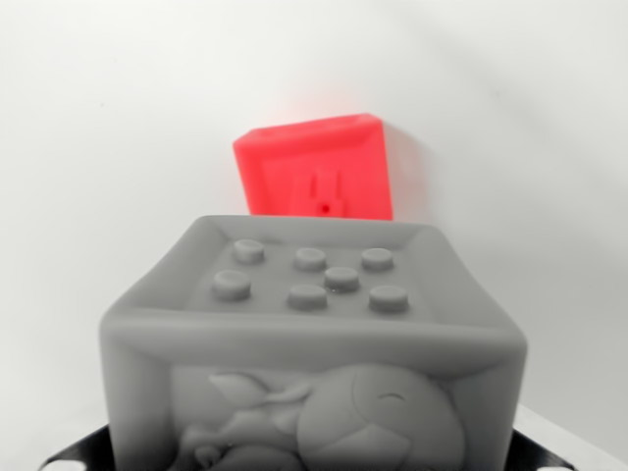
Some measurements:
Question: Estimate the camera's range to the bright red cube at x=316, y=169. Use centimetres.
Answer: 18.5 centimetres.

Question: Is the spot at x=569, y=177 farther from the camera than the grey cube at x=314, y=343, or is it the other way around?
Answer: The spot at x=569, y=177.

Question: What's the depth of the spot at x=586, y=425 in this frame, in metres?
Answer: 0.273 metres.

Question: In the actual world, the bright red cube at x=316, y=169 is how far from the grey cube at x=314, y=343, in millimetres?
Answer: 123 millimetres.

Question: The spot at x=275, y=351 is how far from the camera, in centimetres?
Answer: 6.9 centimetres.

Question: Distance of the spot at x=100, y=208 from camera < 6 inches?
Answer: No.

